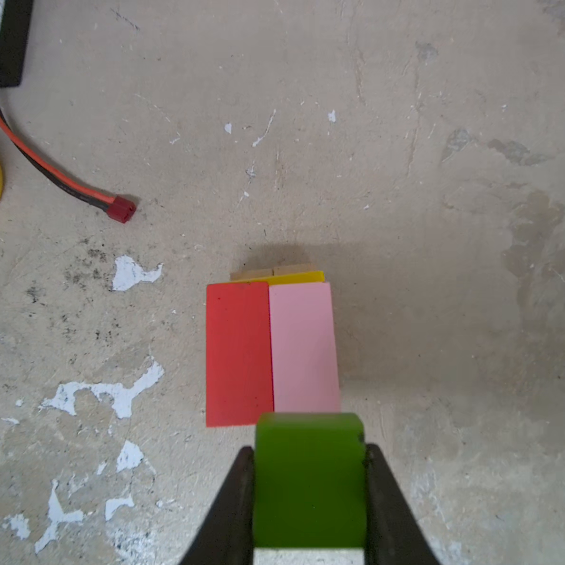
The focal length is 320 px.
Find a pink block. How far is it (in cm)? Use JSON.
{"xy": [305, 371], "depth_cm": 14.2}
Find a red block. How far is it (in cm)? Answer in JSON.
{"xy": [239, 346], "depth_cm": 14.4}
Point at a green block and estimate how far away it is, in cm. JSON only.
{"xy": [309, 449], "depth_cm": 8.7}
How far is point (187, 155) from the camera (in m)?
0.215
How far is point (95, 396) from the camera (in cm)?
18.4
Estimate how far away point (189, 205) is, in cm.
20.8
